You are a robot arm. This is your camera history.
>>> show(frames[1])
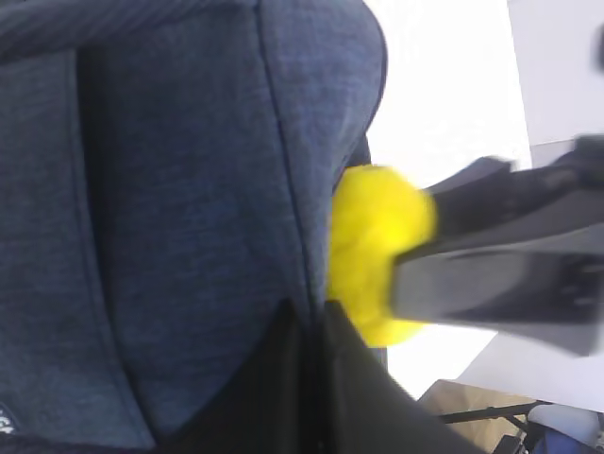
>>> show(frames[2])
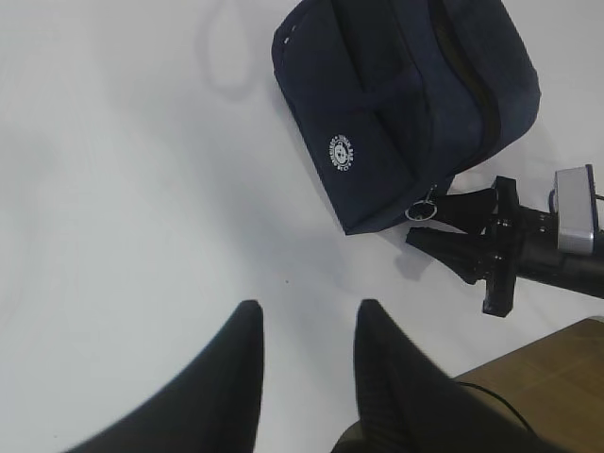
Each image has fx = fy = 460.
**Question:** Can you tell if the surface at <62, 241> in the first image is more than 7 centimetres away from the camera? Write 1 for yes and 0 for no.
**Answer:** 1

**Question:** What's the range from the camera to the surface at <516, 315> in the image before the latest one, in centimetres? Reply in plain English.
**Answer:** It's roughly 15.8 centimetres from the lens.

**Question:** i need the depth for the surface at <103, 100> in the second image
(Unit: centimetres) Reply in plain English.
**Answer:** Approximately 47.0 centimetres.

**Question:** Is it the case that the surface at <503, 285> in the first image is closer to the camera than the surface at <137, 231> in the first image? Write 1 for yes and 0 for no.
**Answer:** 0

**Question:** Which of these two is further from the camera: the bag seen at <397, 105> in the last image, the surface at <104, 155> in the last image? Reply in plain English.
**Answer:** That would be the surface at <104, 155> in the last image.

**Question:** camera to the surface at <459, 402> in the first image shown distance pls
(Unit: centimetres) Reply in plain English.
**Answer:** The depth is 168.5 centimetres.

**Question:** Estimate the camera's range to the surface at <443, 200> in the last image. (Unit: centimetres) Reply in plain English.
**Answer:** Depth: 42.6 centimetres.

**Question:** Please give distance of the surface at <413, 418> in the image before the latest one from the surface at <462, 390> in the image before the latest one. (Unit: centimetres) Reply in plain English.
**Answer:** Estimated: 181.9 centimetres.

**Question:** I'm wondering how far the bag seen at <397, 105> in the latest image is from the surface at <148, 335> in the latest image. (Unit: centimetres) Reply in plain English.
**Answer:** Estimated: 28.2 centimetres.

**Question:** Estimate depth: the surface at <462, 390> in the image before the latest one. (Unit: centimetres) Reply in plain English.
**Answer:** That's 168.6 centimetres.

